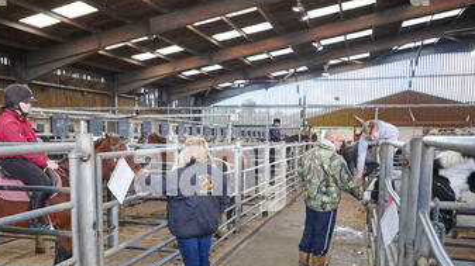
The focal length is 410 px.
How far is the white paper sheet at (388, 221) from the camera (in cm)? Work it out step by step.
Opposite edges: (389, 201), (389, 245)
True size ≈ 26.6 cm
Size in pixels = 245 - 201 = 44 px
Depth = focal length × true size / size in pixels = 410 × 26.6 / 44 = 247.9 cm
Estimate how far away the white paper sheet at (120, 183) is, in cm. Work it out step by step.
Opposite edges: (124, 158), (120, 203)
True size ≈ 34.5 cm
Size in pixels = √((124 - 120)² + (203 - 158)²) = 45 px
Depth = focal length × true size / size in pixels = 410 × 34.5 / 45 = 314.3 cm
